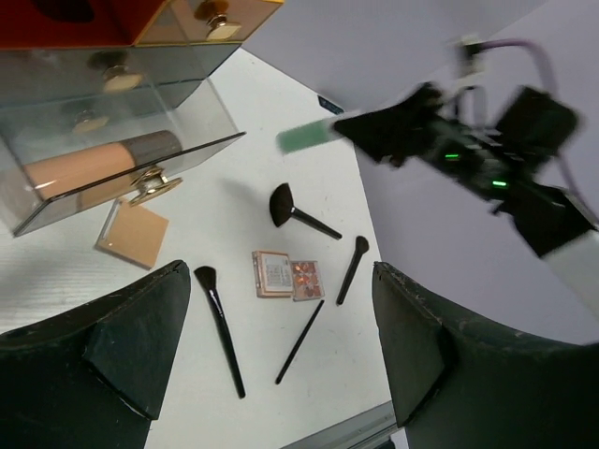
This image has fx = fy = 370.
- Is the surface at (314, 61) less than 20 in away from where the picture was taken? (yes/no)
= No
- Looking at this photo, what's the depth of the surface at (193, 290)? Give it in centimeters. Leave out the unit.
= 47.3
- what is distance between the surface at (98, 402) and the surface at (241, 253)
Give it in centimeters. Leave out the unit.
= 47.2
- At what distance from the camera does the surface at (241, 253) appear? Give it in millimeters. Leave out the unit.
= 552
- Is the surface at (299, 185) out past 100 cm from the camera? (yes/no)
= No
